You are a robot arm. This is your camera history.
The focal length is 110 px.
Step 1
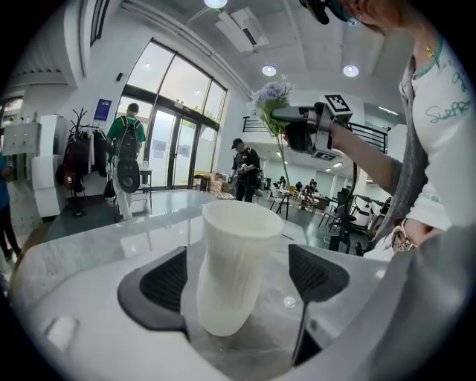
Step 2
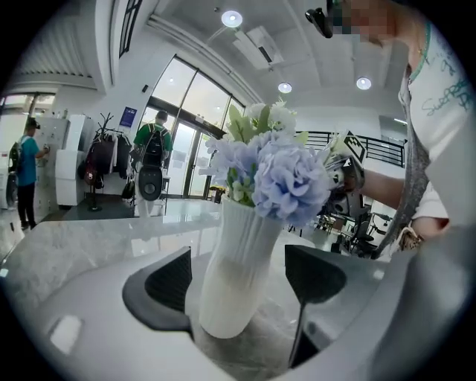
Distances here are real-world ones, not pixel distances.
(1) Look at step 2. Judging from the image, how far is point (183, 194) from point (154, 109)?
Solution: 8.7 feet
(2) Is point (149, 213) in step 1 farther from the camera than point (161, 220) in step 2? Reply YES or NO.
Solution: YES
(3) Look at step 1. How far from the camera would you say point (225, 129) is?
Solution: 13.4 feet
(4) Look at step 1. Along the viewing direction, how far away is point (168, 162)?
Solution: 9.8 feet
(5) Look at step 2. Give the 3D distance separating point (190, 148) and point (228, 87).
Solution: 9.3 feet
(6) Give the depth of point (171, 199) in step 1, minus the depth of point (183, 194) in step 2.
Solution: -2.8 feet
